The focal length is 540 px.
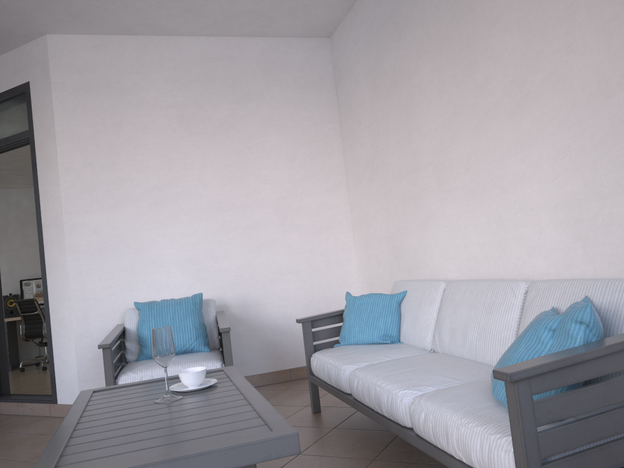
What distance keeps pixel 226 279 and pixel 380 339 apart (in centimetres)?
161

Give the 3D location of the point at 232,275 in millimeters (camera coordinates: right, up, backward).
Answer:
(-643, -337, -4366)

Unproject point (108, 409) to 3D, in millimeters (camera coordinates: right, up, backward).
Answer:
(-790, -679, -2095)

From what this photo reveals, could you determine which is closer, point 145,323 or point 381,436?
point 381,436

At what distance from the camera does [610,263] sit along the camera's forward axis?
2.11 metres

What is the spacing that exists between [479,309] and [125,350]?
8.27 feet

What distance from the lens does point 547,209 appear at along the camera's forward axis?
7.89ft

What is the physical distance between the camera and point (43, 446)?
3.34 meters

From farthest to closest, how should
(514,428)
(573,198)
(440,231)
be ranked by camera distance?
(440,231)
(573,198)
(514,428)

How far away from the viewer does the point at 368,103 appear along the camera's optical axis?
4121 millimetres

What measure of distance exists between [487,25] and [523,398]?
1953mm

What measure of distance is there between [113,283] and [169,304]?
59 cm

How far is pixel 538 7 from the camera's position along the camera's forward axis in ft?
7.69

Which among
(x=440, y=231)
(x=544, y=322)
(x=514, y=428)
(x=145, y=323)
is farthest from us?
(x=145, y=323)

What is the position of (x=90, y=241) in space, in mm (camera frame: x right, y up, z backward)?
(-1675, -53, -4088)

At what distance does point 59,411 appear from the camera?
408 cm

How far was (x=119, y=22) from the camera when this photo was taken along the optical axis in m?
4.06

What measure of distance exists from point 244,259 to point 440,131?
6.43 ft

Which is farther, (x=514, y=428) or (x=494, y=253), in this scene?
(x=494, y=253)

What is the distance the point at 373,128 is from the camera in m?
4.09

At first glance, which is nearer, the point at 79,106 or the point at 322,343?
the point at 322,343

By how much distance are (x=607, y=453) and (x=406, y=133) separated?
2.46 meters

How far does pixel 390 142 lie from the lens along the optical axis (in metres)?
3.84
